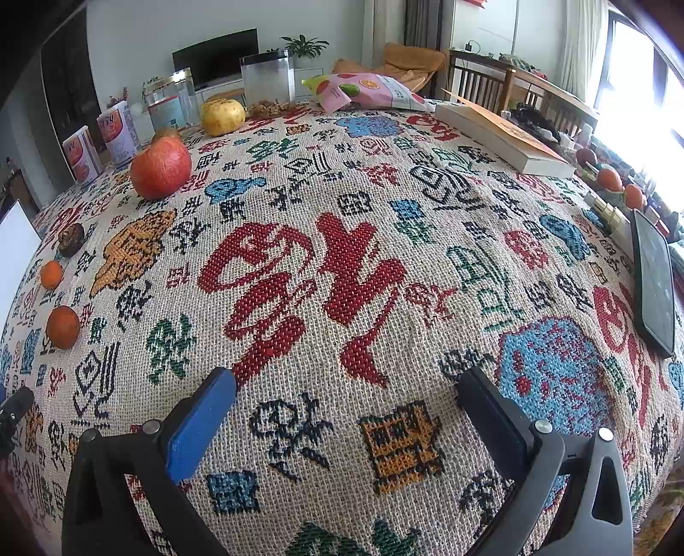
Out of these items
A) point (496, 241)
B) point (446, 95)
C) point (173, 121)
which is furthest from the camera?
point (446, 95)

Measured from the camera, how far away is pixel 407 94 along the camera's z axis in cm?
33.4

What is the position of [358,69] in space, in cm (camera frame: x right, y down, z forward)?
(9.1, -169.2, 143.5)

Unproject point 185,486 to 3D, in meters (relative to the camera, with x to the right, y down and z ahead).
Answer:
(-0.071, 0.085, 0.077)

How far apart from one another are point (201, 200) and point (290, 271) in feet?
0.43

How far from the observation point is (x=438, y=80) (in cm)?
157.8

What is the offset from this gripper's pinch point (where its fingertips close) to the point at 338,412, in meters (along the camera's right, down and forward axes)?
(-0.004, 0.013, -0.027)

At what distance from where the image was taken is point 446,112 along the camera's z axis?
0.32m

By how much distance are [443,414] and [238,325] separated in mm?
107

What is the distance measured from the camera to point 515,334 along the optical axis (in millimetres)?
121

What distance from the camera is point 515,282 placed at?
5.56 inches

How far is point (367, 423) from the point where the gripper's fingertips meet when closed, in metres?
0.04

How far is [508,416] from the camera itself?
0.07m

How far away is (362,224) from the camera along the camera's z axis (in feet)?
0.56

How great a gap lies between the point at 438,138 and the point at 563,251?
0.676 ft

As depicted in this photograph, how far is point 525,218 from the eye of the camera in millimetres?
183

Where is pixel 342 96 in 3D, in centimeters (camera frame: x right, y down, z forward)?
(-0.5, -29.1, 30.8)

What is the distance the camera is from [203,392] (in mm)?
84

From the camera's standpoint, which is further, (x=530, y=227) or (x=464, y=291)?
(x=530, y=227)

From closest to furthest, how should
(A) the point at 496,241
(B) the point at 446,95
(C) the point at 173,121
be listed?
(A) the point at 496,241
(C) the point at 173,121
(B) the point at 446,95

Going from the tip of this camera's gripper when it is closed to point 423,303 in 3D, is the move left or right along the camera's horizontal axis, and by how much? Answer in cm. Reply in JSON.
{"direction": "right", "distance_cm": 3.9}

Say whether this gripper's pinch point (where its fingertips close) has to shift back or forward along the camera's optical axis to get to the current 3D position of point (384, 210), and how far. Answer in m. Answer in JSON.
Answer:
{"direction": "forward", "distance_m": 0.050}

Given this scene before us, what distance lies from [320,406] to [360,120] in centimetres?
36.1

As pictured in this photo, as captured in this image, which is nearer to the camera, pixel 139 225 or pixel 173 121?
pixel 139 225

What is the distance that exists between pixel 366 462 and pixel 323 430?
2.2 centimetres

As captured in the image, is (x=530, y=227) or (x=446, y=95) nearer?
(x=530, y=227)

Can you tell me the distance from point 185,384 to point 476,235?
20.1 cm
